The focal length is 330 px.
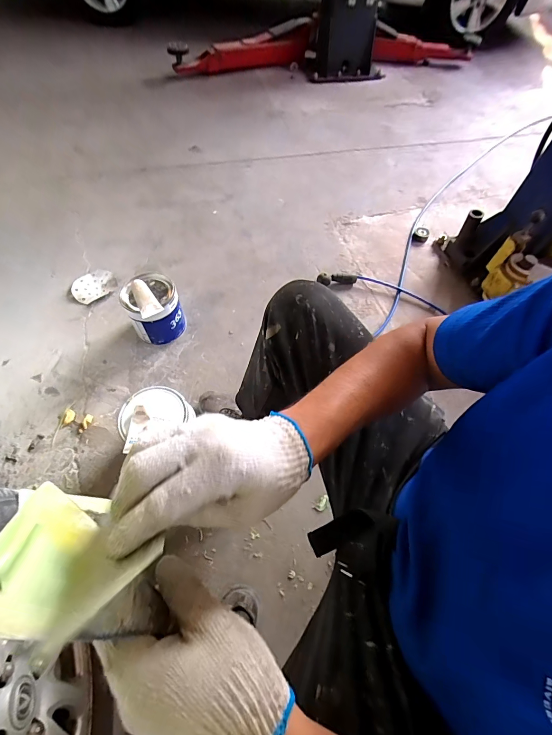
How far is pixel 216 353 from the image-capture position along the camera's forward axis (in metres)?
1.006

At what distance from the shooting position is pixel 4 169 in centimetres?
159.3

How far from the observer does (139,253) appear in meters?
1.308

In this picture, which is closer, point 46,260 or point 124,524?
point 124,524

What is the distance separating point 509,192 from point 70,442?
211.1 cm

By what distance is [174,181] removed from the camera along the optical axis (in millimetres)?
1549

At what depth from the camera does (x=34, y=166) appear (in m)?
1.568

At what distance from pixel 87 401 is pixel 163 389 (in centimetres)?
29.2

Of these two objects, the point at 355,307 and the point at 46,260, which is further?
the point at 46,260

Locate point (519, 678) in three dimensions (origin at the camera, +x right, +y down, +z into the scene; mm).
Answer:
(152, 194, 204)

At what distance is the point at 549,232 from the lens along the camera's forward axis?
97.5 centimetres

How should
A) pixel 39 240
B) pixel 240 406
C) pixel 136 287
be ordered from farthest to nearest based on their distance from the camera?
pixel 39 240 > pixel 136 287 > pixel 240 406

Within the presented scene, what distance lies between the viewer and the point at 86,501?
64.7cm

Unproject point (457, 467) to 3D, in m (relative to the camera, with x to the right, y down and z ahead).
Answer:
(0.169, 0.093, 0.307)

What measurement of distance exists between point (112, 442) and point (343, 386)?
76.0 cm

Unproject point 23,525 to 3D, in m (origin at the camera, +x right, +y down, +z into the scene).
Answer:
(-0.160, 0.100, 0.212)

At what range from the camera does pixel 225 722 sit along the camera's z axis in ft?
0.607

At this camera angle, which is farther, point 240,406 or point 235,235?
point 235,235

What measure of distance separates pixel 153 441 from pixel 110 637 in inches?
4.60

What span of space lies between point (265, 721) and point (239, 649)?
3.6cm

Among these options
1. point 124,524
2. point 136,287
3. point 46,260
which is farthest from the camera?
point 46,260

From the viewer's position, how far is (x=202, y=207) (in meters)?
1.358

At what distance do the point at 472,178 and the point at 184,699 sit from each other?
2.080m
